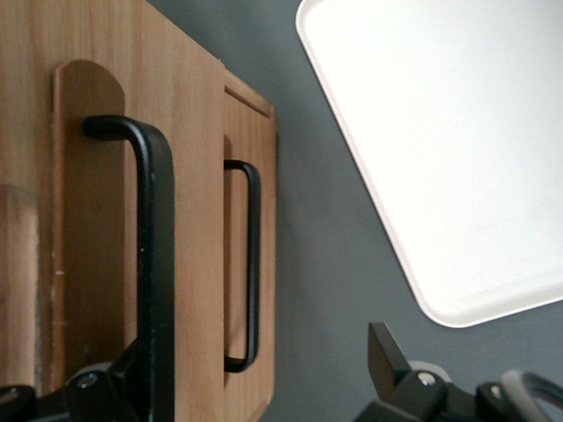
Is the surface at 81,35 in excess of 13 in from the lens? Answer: Nope
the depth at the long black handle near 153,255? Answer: 4.8 in
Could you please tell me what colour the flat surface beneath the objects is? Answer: The surface is grey.
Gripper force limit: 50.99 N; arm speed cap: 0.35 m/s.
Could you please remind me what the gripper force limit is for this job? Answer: The gripper force limit is 50.99 N.
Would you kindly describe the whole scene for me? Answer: Light wooden panels fitted with dark, curved handles stand on the left, and a pale tray with rounded corners lies at the upper right. They are set against a plain grey surface. Dark parts of the gripper show along the bottom edge.
